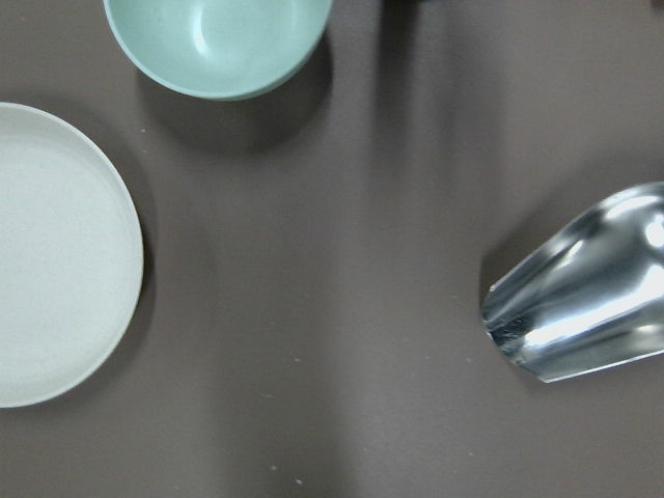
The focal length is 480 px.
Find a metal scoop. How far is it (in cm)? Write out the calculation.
Position in the image: (577, 310)
Edge pixels: (566, 225), (605, 367)
Span in the image = √((605 - 566)² + (367 - 225)²) = 147 px
Real span ≈ 9.1 cm
Distance = focal length × real span / span in the image = 480 × 9.1 / 147 = 29.7 cm
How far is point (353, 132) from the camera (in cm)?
32.0
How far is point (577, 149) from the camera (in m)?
0.311
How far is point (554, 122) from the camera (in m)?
0.311
